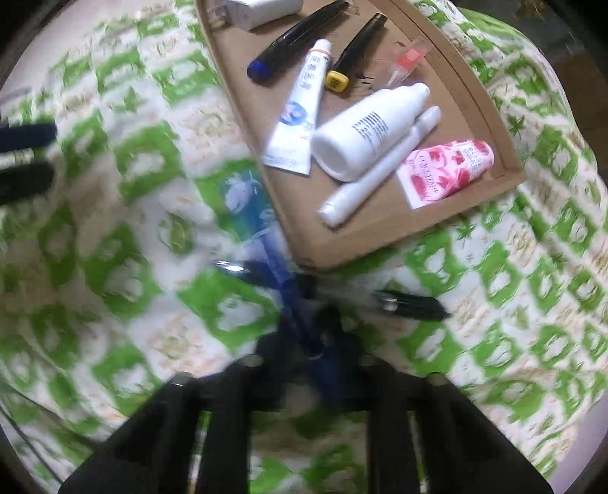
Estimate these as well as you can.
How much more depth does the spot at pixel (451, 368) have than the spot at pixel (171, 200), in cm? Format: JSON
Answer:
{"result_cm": 2.3}
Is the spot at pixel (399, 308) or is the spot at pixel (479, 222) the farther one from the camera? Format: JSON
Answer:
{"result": "spot at pixel (479, 222)"}
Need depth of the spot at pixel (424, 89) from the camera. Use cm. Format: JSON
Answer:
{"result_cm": 10.6}
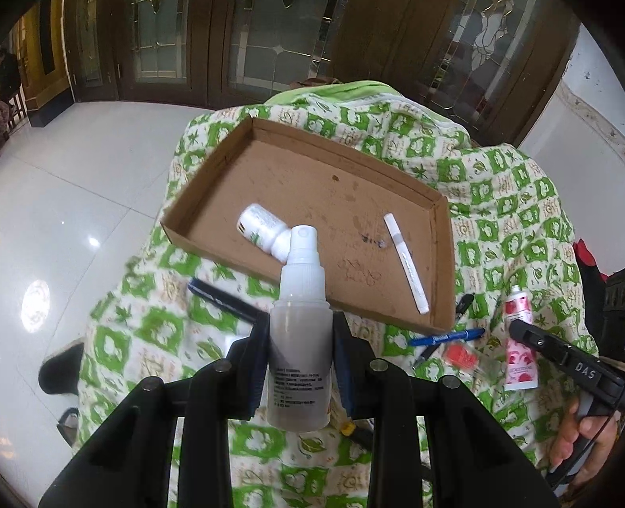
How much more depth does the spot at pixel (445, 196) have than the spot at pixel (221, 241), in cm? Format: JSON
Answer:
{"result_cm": 8.3}
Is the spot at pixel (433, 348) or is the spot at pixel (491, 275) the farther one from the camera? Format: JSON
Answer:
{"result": "spot at pixel (491, 275)"}
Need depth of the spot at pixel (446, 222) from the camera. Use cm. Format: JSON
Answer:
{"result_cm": 29.1}
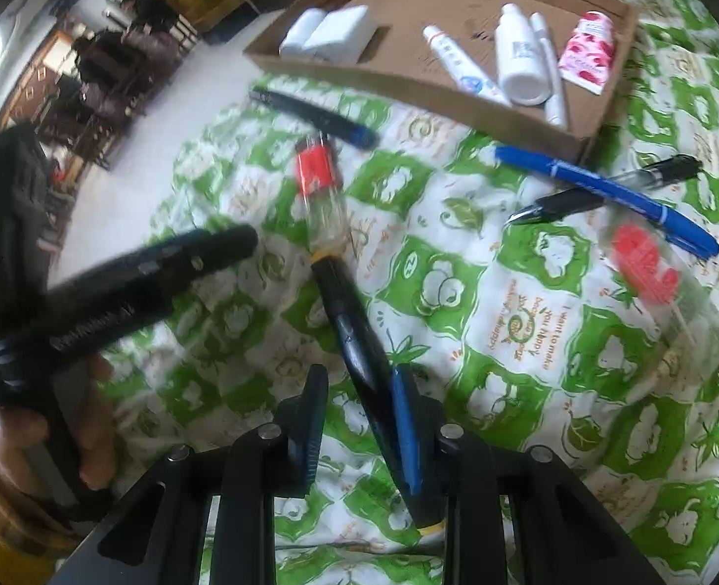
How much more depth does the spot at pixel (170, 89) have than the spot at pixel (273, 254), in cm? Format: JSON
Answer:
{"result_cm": 161.4}
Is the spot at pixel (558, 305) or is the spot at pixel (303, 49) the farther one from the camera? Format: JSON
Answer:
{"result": "spot at pixel (303, 49)"}
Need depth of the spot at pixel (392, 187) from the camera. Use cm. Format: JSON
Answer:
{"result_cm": 15.2}
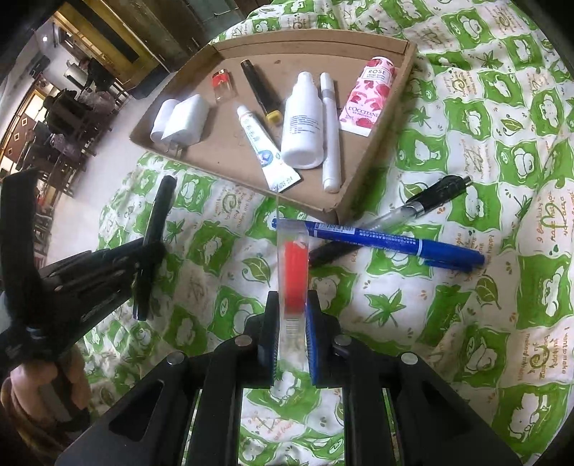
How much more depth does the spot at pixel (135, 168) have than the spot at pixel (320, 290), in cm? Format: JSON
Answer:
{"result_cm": 10.2}
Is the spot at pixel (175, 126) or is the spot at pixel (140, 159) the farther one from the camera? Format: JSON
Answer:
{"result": "spot at pixel (140, 159)"}
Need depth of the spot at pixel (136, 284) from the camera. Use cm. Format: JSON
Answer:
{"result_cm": 16.7}
